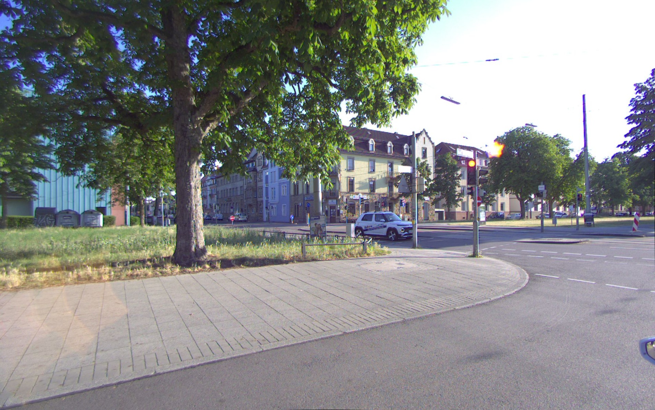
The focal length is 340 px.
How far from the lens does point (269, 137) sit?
12.1 meters

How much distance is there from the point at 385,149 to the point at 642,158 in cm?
3671

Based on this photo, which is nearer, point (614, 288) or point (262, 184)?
point (614, 288)

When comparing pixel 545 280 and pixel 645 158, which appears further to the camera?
pixel 645 158

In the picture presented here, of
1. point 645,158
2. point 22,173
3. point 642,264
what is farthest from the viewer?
point 645,158

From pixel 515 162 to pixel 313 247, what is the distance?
193ft

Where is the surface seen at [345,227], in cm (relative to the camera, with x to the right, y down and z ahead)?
(63, 80, 1402)

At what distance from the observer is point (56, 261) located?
23.9 ft

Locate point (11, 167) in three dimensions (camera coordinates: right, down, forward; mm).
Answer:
(-23409, -2788, 24656)

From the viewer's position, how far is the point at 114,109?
1048 centimetres

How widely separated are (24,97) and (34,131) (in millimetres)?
940

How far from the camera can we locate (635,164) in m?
30.1

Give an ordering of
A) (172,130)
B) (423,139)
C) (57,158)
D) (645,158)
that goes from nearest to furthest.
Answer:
(172,130), (57,158), (645,158), (423,139)

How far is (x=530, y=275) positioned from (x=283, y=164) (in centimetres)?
838

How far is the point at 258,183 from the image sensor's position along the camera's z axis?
78892 mm

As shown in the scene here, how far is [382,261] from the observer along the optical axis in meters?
8.63

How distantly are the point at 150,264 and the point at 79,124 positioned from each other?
21.7 ft

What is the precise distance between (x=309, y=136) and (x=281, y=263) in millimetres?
4352

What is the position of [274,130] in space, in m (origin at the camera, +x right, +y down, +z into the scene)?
(-2.07, -2.75, 12.44)

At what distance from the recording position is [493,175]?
6126 cm

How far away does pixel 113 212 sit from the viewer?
4115 cm

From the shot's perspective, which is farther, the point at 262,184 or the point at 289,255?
the point at 262,184

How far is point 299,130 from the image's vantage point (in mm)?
11948
